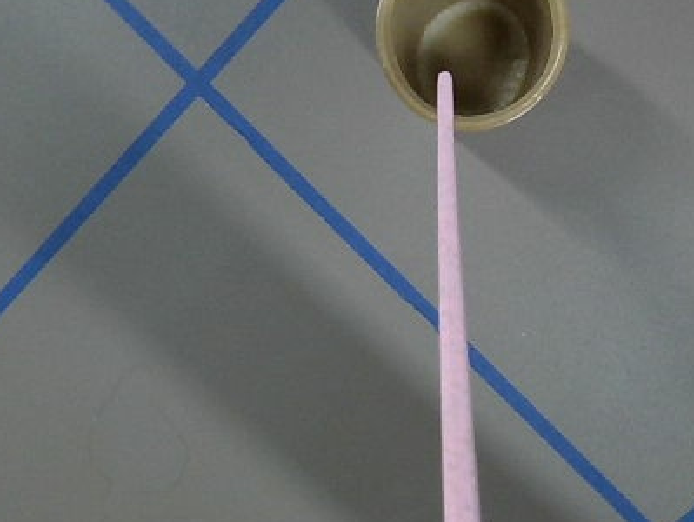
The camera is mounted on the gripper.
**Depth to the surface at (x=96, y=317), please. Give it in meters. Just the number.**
0.515

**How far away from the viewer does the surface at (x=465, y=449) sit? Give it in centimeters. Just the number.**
16.5

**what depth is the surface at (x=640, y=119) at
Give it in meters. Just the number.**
0.443

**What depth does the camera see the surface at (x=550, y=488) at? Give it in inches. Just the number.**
19.1

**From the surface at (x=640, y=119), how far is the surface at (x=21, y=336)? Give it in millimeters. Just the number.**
401

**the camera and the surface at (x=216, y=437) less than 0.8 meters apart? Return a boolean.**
true

